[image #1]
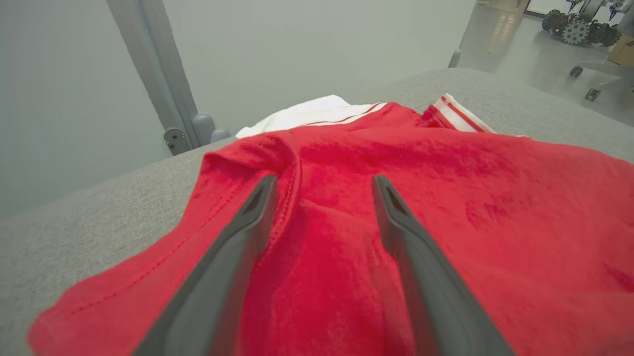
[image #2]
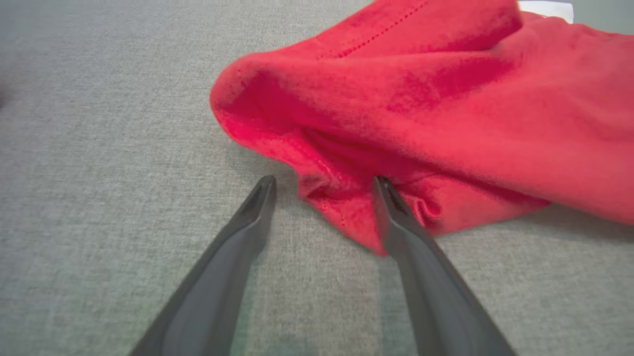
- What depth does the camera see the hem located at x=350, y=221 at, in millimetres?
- The depth of the hem located at x=350, y=221 is 96 millimeters.
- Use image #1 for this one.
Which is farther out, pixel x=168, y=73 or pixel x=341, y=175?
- As for pixel x=168, y=73 and pixel x=341, y=175, the farther away is pixel x=168, y=73.
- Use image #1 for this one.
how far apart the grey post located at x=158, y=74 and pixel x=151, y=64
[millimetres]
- Between the grey post located at x=158, y=74 and pixel x=151, y=64, the distance is 19 millimeters.
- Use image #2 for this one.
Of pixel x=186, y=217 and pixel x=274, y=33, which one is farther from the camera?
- Seen from the camera, of pixel x=274, y=33 and pixel x=186, y=217 the further one is pixel x=274, y=33.
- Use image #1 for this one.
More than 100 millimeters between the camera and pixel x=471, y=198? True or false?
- True.
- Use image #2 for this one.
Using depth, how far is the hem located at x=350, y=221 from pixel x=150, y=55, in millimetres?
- Going straight from the hem located at x=350, y=221 to pixel x=150, y=55 covers 166 millimeters.
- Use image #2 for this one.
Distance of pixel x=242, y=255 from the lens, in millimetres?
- The depth of pixel x=242, y=255 is 74 millimeters.
